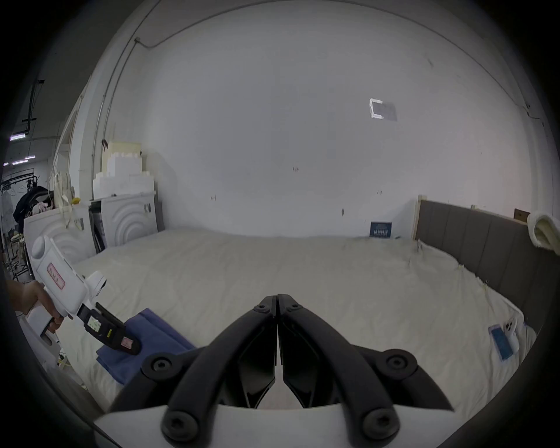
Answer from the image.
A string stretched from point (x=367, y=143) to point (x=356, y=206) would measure 47cm.
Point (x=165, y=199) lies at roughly 134cm from the camera.
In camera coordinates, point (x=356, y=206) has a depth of 109cm.
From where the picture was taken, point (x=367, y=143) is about 98cm away.
